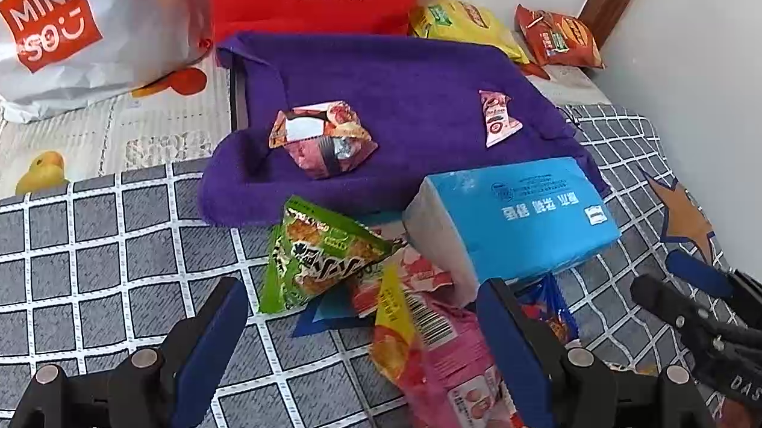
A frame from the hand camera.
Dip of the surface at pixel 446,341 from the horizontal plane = 6 degrees
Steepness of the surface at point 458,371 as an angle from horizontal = 8 degrees
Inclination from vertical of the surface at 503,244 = 82 degrees
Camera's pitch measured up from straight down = 37 degrees
